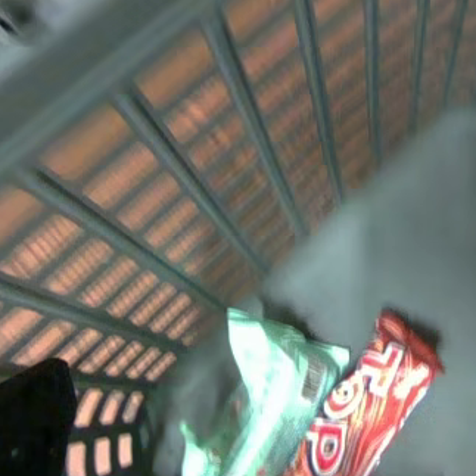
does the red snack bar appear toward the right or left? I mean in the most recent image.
Right

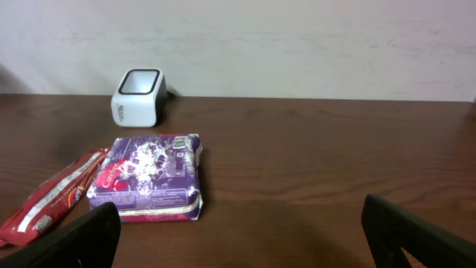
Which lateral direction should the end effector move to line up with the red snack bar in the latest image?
Left

